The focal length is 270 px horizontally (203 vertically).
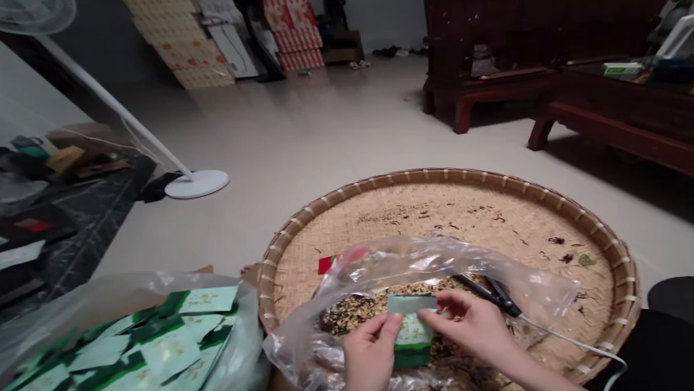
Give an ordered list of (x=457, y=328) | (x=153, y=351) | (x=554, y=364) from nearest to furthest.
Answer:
(x=457, y=328), (x=554, y=364), (x=153, y=351)

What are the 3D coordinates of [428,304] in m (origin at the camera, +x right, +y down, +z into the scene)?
(0.094, 0.168, 0.280)

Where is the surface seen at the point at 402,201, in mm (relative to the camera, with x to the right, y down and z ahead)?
(154, 24, 728)

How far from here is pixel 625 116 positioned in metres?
1.077

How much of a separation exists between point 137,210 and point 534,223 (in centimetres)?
207.4

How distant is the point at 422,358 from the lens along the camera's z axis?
0.276 meters

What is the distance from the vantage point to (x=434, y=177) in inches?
28.79

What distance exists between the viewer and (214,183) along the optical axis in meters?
1.902

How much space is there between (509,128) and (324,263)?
2.006 m

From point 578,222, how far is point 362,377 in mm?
559

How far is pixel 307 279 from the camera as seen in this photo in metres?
0.573

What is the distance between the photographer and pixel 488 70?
1.761m

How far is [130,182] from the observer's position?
1.985 m

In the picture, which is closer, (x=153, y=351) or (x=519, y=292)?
(x=519, y=292)

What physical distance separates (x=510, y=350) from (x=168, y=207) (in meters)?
2.046

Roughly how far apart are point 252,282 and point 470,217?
0.497 meters

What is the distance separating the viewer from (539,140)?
1.597 meters

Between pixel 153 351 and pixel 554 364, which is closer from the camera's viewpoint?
pixel 554 364

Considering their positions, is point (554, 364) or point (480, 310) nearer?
point (480, 310)

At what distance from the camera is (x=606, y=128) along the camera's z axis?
3.791 feet

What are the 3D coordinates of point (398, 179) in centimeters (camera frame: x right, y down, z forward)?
(14.7, -5.5, 75.8)

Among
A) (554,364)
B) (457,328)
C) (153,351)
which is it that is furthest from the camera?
(153,351)

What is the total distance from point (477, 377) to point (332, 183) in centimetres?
169.7
